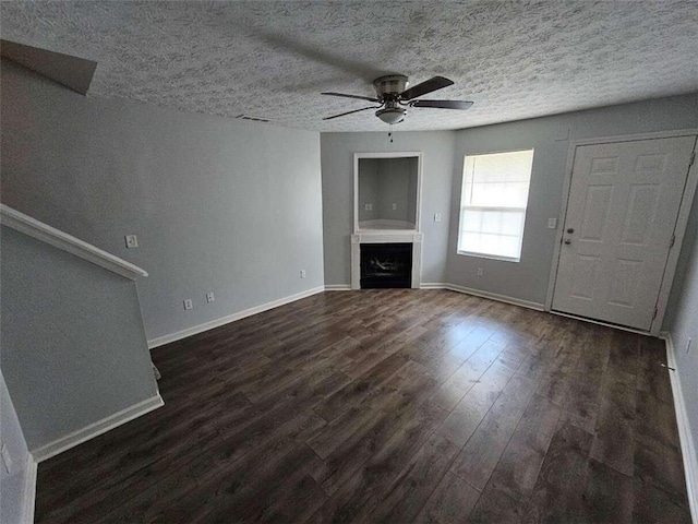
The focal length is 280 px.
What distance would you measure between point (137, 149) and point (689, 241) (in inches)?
210

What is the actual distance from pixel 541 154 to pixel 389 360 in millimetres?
3113

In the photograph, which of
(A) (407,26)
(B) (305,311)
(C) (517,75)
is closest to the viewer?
(A) (407,26)

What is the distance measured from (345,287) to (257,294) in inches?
57.6

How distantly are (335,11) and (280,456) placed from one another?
2396 millimetres

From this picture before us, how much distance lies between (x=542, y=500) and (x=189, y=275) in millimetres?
3387

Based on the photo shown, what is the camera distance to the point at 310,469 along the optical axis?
1603mm

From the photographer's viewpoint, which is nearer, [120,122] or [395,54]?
[395,54]

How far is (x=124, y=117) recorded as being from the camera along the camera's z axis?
2.53 meters

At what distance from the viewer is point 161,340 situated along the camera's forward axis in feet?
9.71

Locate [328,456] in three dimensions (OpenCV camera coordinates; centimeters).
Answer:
(-12, 116, 168)

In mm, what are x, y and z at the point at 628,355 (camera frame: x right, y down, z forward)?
(2667, 889, 2678)

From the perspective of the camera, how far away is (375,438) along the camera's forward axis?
1.81 meters

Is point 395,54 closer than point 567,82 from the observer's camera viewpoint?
Yes

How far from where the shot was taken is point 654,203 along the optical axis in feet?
9.32

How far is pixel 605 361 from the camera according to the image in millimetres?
2582

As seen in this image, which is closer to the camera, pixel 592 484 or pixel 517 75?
pixel 592 484

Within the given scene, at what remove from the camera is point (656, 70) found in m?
2.03

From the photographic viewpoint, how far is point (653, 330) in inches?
118

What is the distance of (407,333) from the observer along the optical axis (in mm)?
3146

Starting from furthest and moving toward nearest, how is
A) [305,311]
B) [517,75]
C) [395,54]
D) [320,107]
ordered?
[305,311] > [320,107] > [517,75] > [395,54]

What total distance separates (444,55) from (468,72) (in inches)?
15.8

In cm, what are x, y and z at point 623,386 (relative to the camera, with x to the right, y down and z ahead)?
(219, 100, 225)
